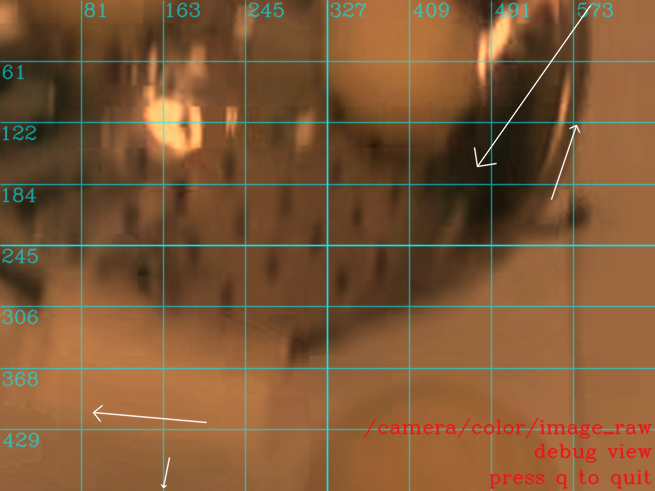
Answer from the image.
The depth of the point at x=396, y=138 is 405 mm.
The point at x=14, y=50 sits 357 mm from the camera.
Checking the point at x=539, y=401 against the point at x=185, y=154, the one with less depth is the point at x=185, y=154.
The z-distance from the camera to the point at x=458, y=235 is 387 mm.
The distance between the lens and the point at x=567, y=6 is 393 mm.
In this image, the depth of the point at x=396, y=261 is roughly 402 mm.
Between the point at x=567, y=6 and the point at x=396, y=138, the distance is 97 mm.
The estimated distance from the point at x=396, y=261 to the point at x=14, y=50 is 181 mm.
